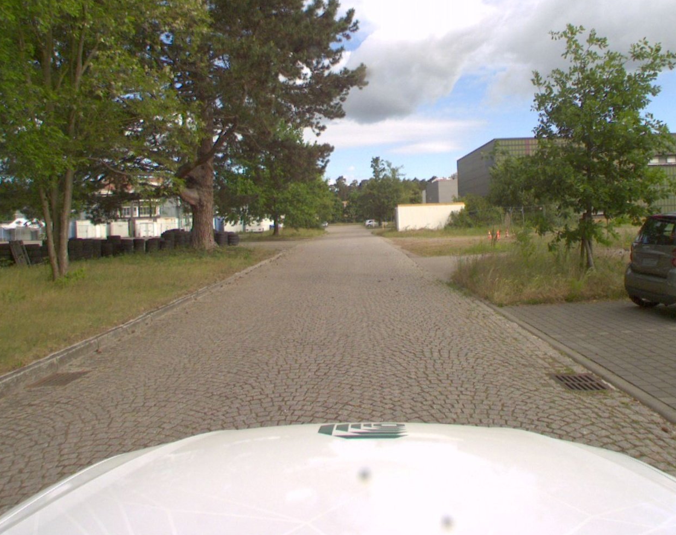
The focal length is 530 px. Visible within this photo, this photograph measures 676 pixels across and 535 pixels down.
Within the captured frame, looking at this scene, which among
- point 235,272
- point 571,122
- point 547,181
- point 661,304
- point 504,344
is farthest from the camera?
point 235,272

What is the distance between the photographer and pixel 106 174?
70.6 feet

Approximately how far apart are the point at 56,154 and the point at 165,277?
12.8ft

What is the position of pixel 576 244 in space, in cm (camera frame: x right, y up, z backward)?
(583, 57, -1270)

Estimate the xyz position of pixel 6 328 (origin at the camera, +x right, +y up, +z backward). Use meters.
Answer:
(-4.43, -0.79, -7.37)

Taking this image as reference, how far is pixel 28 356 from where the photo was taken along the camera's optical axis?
21.2 feet

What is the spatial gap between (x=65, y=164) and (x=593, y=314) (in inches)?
388

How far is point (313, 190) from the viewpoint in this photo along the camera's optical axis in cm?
4904

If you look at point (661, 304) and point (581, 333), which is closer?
point (581, 333)

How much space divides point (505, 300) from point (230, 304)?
534 centimetres

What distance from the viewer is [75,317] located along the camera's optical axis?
8524mm

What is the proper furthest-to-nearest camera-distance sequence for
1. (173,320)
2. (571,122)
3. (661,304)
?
1. (571,122)
2. (173,320)
3. (661,304)

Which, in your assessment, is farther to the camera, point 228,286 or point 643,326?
point 228,286

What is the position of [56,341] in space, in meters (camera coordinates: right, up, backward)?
(-3.67, -0.94, -7.16)

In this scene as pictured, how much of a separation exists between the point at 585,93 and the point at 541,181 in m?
2.29

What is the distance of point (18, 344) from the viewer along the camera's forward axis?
6.73 meters

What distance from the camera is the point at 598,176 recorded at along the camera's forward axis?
11517mm

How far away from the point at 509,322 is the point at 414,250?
17506mm

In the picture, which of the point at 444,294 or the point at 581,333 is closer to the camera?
the point at 581,333

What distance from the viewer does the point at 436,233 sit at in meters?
42.2

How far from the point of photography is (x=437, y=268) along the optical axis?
1659cm

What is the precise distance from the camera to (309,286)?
13.1 meters

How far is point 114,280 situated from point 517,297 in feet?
31.5
